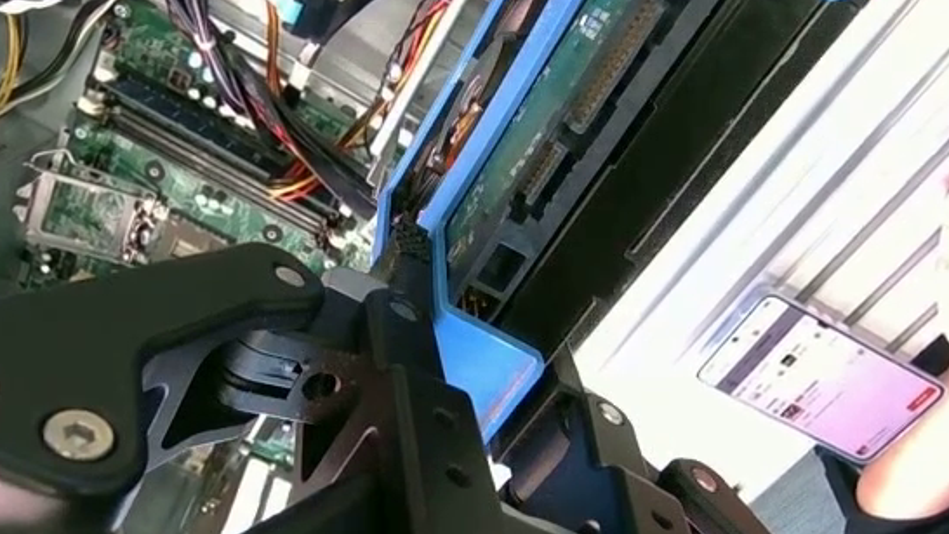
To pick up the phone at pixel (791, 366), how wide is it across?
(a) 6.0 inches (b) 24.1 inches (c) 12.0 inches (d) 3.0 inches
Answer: d
